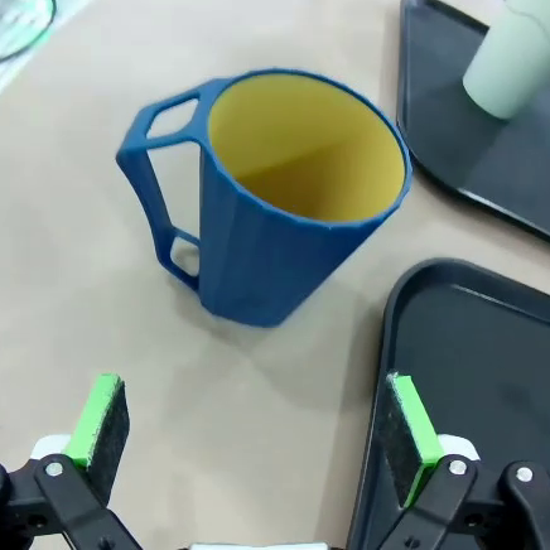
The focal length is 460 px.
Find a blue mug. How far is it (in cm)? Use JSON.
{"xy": [307, 168], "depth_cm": 21.4}
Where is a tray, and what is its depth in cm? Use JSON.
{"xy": [522, 374], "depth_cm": 26.4}
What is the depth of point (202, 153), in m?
0.15
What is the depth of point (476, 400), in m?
0.25
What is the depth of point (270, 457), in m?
0.21
